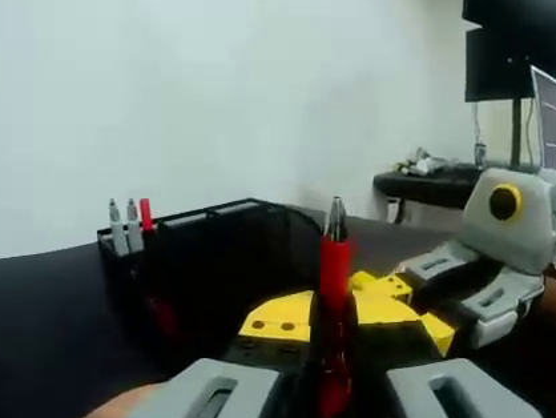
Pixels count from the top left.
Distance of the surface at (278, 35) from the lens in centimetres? 67.0 centimetres
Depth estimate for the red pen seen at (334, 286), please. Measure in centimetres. 11.0 centimetres
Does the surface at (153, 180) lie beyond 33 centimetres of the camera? yep
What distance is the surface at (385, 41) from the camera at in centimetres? 107.3 centimetres
